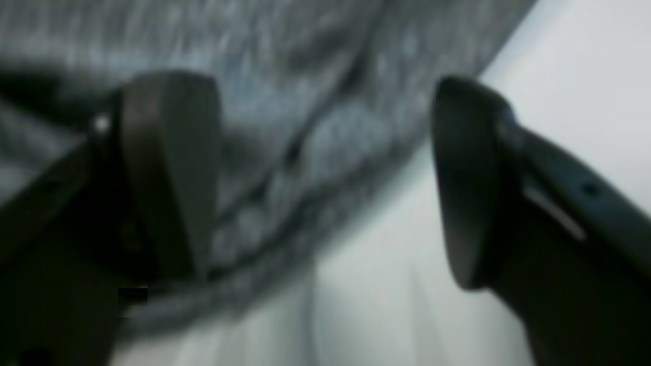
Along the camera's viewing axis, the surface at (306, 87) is 0.155 m out.
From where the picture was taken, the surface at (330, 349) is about 0.148 m away.
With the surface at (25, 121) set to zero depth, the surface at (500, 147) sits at -0.052 m.
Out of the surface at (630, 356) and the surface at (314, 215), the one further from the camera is the surface at (314, 215).
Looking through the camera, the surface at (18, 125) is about 0.131 m away.
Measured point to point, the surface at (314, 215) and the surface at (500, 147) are 0.081 m apart.
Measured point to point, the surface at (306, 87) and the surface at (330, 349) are 0.078 m apart.
